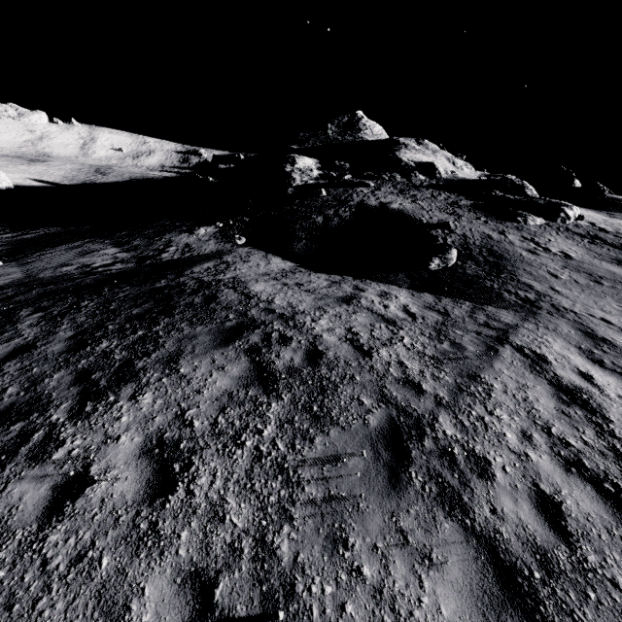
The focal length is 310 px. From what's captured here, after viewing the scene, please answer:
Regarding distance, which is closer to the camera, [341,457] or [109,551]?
[109,551]

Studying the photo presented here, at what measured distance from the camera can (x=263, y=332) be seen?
6.98 metres

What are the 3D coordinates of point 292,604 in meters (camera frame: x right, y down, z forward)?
(-0.18, 2.76, 2.93)

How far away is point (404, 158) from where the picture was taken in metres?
33.3

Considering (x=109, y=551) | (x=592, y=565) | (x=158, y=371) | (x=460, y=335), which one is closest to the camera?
(x=109, y=551)

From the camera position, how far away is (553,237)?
1844 centimetres

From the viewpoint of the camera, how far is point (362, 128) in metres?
46.2

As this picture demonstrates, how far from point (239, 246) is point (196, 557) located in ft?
52.5

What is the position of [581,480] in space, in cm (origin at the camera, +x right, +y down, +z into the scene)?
(373, 234, 429)

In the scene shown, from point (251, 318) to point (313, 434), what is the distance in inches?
150

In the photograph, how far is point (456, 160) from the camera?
2153 inches

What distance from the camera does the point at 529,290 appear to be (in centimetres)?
1126

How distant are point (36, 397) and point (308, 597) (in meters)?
4.94

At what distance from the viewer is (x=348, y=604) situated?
2.96 meters

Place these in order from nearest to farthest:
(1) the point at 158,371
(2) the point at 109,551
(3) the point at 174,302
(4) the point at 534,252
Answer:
(2) the point at 109,551, (1) the point at 158,371, (3) the point at 174,302, (4) the point at 534,252

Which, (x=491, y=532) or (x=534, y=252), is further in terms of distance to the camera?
(x=534, y=252)

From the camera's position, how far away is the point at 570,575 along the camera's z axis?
131 inches

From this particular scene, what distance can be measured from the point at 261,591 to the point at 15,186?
325 ft

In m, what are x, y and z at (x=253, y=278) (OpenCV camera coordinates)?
(-2.14, -1.21, 11.53)

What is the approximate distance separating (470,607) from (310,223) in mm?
19074

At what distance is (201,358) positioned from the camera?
600cm

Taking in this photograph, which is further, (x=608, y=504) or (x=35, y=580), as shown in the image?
(x=608, y=504)

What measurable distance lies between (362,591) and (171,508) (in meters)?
2.23
